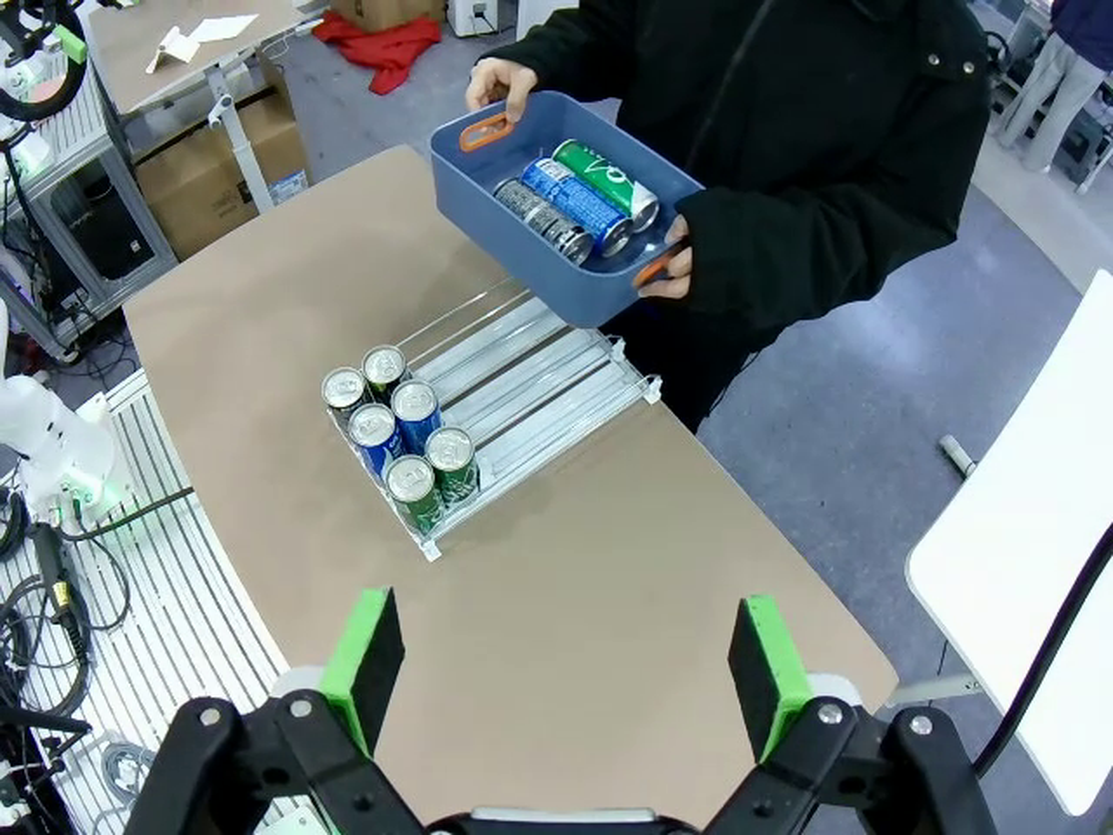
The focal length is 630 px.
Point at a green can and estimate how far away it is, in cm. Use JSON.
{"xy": [411, 482], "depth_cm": 63.6}
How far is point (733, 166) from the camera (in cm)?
67.8
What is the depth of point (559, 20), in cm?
71.0
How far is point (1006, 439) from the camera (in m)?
0.873
